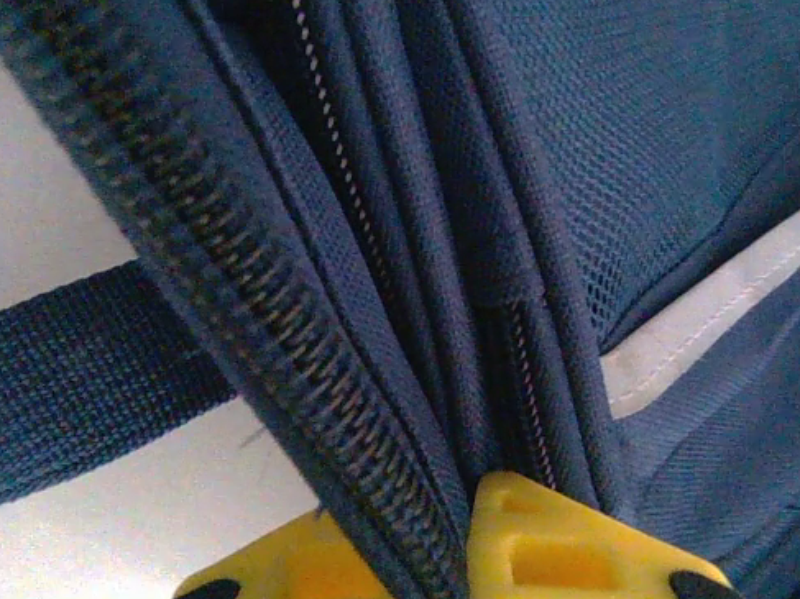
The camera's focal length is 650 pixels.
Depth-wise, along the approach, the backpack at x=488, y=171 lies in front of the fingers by 12 millimeters.
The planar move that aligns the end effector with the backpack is 4 millimeters right and 46 millimeters up.
